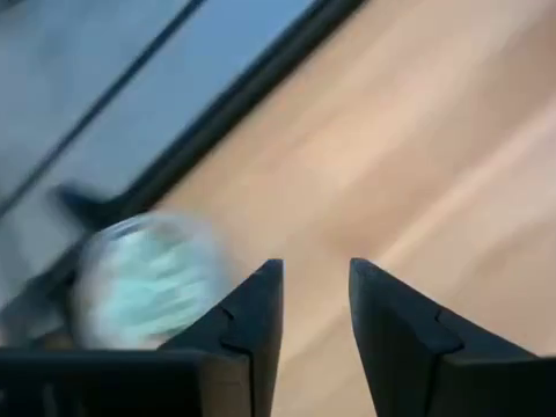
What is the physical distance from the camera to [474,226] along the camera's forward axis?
0.220 meters

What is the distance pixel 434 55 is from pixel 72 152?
150.7 cm

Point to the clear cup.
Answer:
(146, 294)

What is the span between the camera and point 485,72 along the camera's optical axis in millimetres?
239

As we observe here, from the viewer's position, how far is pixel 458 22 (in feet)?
0.833

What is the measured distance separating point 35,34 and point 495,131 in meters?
2.117

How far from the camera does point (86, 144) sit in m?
1.432

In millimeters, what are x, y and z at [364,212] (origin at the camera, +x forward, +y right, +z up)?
(245, 56, -3)

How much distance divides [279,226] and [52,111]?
1630mm

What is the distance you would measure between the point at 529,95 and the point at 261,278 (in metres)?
0.224

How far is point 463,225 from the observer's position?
22.2 centimetres

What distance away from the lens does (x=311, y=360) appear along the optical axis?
233mm

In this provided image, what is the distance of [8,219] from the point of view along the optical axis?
5.029ft

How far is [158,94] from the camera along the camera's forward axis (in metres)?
1.361

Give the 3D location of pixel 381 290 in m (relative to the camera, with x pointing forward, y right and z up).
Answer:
(0.082, 0.023, -0.018)

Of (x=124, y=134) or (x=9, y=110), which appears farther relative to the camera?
(x=9, y=110)

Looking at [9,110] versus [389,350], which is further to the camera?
[9,110]

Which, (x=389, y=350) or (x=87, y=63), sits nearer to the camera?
(x=389, y=350)
